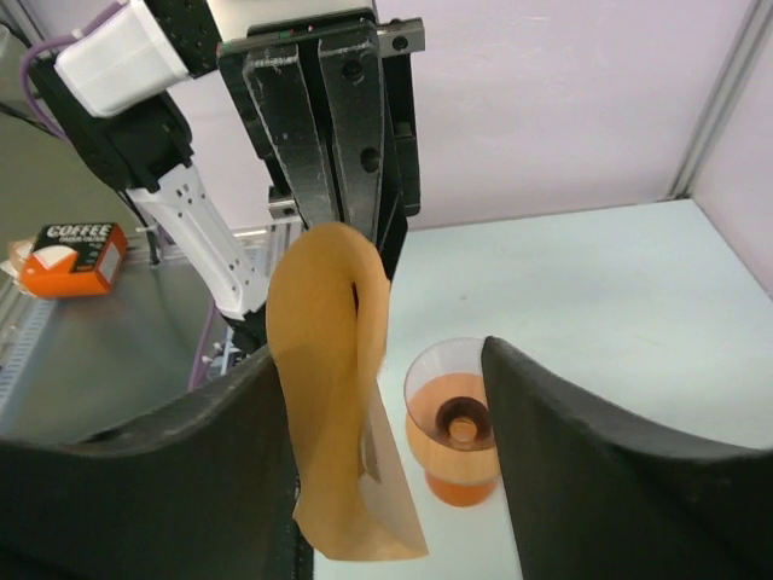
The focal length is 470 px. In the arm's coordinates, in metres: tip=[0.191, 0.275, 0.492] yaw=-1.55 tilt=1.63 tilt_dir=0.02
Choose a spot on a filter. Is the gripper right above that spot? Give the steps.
Filter: at (326, 398)
Going straight down, the gripper lands at: (387, 346)
Gap right in the picture ≈ -0.015 m
Gap up in the picture ≈ -0.023 m
Picture right, in the arm's axes = (cos(yaw), sin(yaw)) = (cos(-1.55), sin(-1.55)) = (0.021, -1.000)
Picture up, in the arm's axes = (-sin(yaw), cos(yaw)) = (1.000, 0.021)
Move = gap right × picture right + gap up × picture up = -0.015 × (0.021, -1.000) + (-0.023) × (1.000, 0.021) = (-0.023, 0.015) m
Goal = tip + move = (0.191, 0.275) + (-0.023, 0.015) = (0.168, 0.290) m
Length of the move = √((-0.023)² + 0.015²) = 0.027 m
Lined up (within 0.02 m)? 0.027 ≥ 0.02, so no
